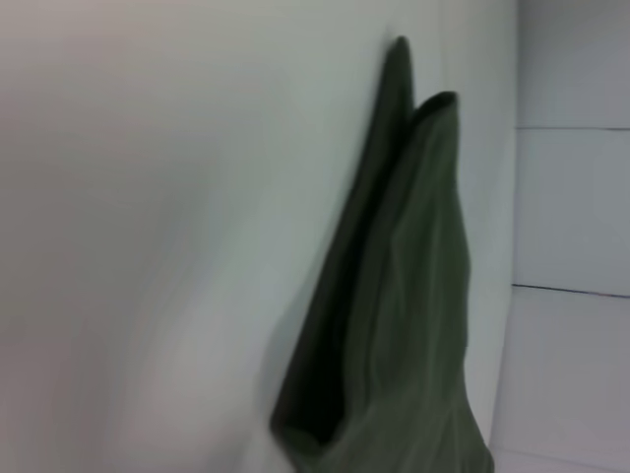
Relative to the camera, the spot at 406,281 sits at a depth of 26.4 centimeters.
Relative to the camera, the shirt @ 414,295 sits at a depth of 26.9 centimeters.
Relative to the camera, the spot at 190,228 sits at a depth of 14.8 centimeters.
